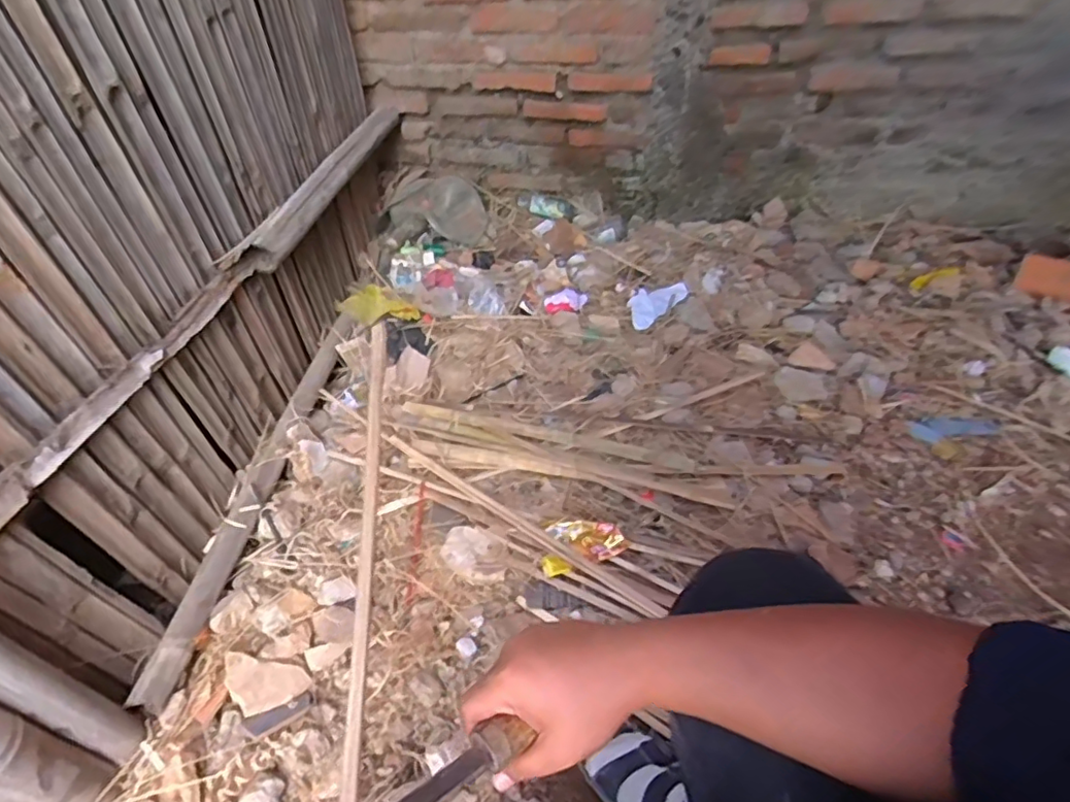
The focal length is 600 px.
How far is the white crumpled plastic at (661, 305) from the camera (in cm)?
142.4
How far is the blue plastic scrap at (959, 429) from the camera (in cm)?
116.9
